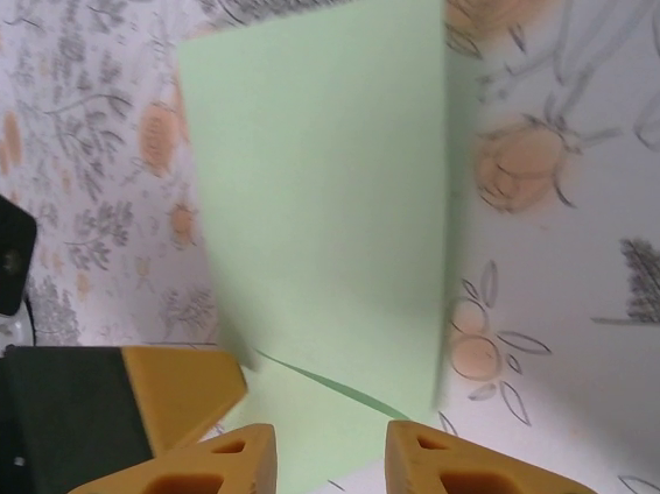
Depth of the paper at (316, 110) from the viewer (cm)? 12.9
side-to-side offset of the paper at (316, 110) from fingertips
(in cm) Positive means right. -0.4
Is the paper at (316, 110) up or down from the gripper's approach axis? up
